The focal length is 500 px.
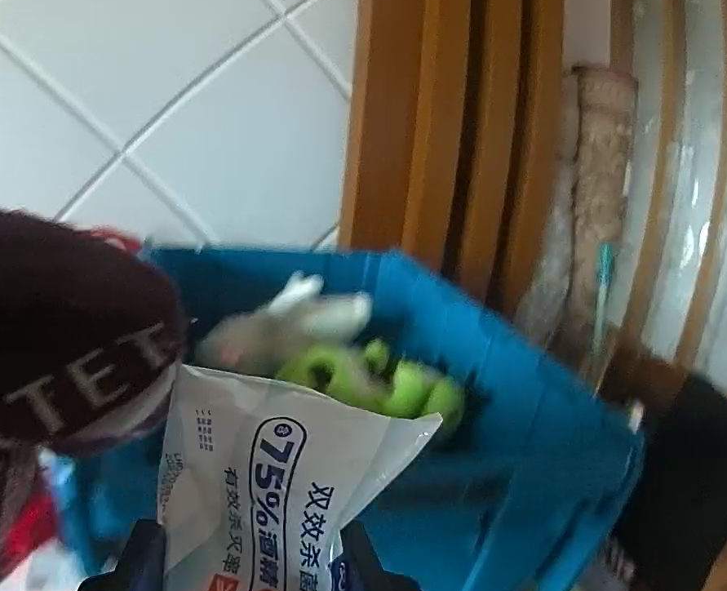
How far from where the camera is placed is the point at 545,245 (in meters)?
1.217

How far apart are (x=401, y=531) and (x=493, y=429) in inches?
10.14

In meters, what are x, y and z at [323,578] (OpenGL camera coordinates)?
(-0.007, -0.060, -0.095)

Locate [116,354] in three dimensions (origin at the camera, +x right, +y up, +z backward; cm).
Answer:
(-6.3, -1.4, -11.7)

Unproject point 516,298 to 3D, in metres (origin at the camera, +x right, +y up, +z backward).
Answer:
(0.380, 0.005, -1.209)

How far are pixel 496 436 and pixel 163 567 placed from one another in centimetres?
46.0

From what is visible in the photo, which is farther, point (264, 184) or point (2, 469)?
point (264, 184)

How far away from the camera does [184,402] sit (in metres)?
0.125

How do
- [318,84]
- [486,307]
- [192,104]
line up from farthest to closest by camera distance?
[486,307] > [318,84] > [192,104]

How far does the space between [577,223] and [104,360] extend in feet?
4.371

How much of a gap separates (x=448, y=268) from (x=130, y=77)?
0.760 m

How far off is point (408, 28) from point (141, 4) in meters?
0.506

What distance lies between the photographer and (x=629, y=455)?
34.8cm

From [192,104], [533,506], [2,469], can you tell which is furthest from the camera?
[192,104]

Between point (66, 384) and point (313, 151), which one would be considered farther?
point (313, 151)

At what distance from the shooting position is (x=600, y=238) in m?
1.253

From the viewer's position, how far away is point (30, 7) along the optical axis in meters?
0.676

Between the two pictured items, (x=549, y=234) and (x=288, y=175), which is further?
(x=549, y=234)

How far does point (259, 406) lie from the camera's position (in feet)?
0.386

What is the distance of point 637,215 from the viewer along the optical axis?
131.0 cm

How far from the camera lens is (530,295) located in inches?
48.21

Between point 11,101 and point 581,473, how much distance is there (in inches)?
39.56

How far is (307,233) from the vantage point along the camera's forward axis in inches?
42.41
